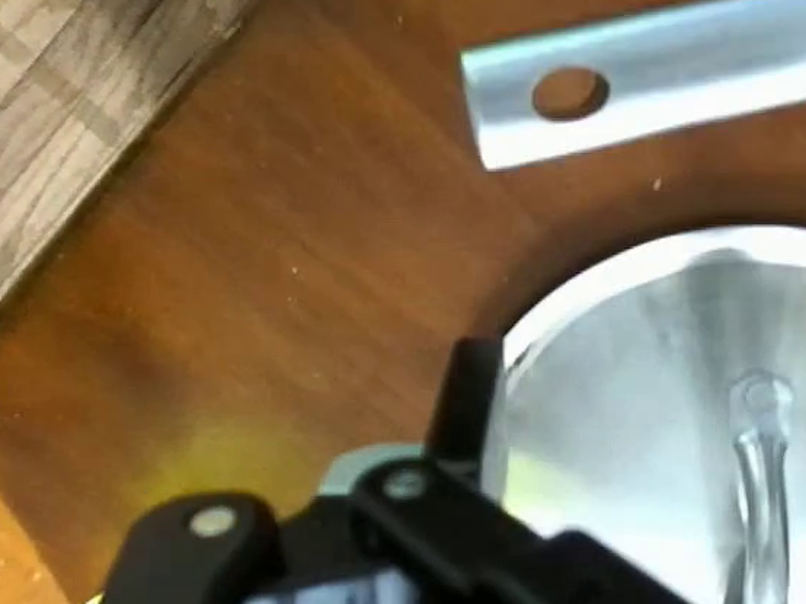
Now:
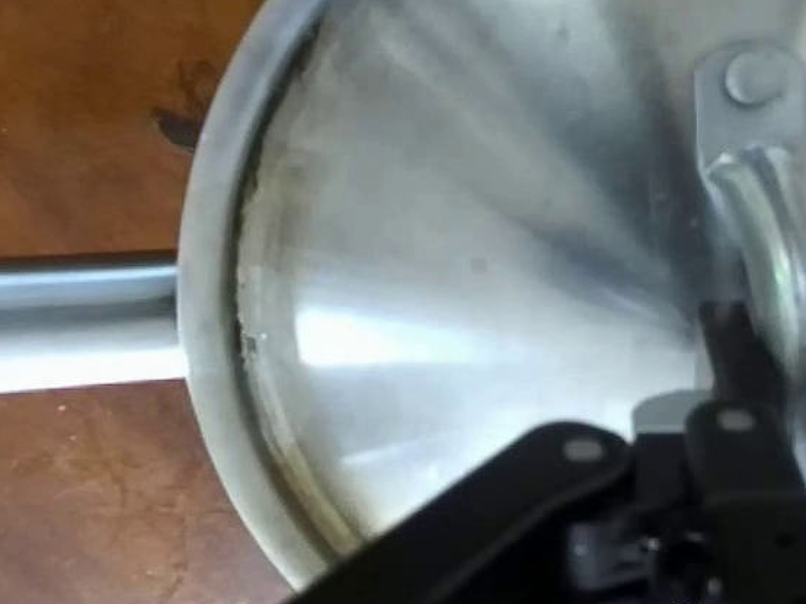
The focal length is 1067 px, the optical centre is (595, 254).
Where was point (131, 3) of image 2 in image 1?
out of view
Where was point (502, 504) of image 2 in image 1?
on the gripper
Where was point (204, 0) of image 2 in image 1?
out of view
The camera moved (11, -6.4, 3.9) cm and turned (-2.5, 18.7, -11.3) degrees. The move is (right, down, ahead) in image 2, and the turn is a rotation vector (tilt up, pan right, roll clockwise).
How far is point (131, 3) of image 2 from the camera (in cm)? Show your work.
In image 1: out of view, so can't triangulate
Depth by eye ≈ 24.6 cm
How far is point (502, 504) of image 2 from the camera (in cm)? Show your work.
In image 1: it moves with the camera, so can't triangulate
Depth by eye ≈ 11.0 cm
